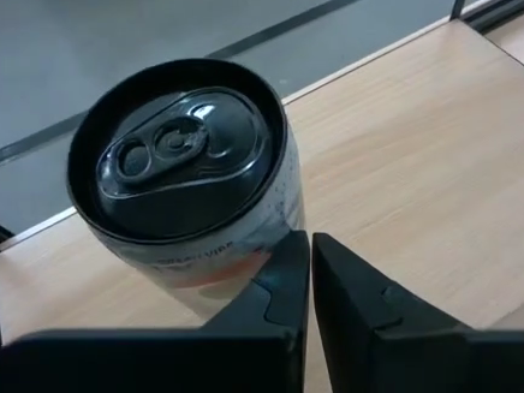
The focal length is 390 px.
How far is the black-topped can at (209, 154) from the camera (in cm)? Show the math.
Actual span ≈ 5.9 cm
Edges: (114, 252), (273, 90)
Span in the image = sqrt((273 - 114)^2 + (252 - 90)^2) = 227 px
Distance = focal length * actual span / span in the image = 390 * 5.9 / 227 = 10.1 cm
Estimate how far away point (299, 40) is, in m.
1.62
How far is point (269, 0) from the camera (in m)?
1.78
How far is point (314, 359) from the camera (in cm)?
20.7
